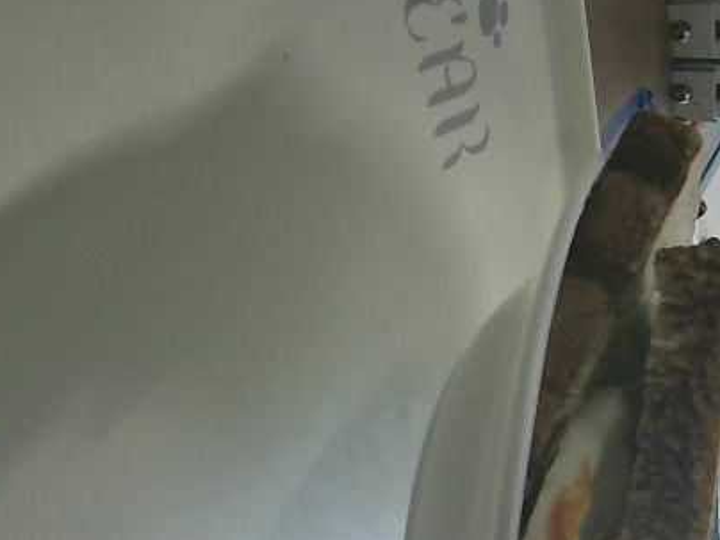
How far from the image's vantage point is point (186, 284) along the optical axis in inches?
6.77

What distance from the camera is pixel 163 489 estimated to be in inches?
6.86

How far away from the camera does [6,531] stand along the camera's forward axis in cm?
14.6

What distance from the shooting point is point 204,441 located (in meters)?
0.182

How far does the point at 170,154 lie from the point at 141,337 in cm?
3.6

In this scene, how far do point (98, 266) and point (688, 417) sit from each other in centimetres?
11.2

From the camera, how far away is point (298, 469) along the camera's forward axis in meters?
0.210

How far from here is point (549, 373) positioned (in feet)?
0.506

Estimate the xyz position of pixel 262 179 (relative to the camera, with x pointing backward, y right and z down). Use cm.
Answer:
(-18.5, -2.1, -2.0)

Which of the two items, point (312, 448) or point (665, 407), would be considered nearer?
point (665, 407)

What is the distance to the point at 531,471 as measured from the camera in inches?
5.80

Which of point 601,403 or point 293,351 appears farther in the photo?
point 293,351

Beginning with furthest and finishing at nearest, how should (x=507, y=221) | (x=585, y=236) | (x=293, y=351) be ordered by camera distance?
(x=507, y=221), (x=293, y=351), (x=585, y=236)

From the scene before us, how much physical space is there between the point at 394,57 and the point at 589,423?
0.368 feet

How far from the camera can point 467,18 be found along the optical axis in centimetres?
24.5

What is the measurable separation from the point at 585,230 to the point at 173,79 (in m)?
0.086

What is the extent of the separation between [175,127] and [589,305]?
8.7cm

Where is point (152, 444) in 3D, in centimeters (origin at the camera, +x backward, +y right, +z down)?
(-17.0, -4.2, 3.6)

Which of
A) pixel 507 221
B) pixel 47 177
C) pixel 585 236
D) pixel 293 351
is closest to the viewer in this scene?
pixel 47 177

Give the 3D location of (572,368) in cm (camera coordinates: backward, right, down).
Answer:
(-15.4, 4.0, 1.9)

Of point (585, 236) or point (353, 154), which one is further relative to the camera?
point (353, 154)

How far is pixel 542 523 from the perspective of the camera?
14.6 cm

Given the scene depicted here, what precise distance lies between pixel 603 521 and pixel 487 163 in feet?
0.475
